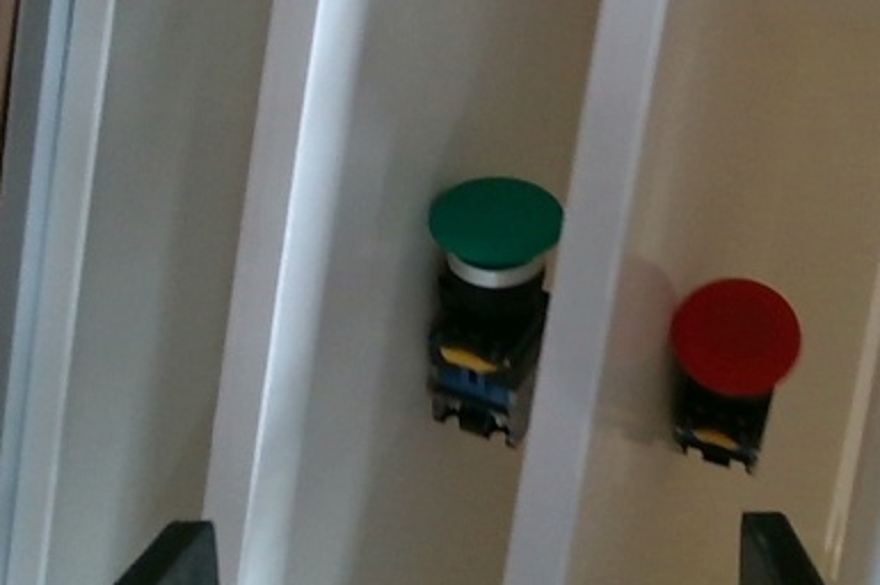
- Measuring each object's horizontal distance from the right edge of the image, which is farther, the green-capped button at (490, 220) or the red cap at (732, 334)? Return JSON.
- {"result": "the green-capped button"}
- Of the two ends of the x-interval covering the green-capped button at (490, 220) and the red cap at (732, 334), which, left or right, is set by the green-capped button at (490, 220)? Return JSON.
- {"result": "left"}
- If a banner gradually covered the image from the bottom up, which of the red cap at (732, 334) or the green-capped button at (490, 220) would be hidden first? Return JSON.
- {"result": "the red cap"}
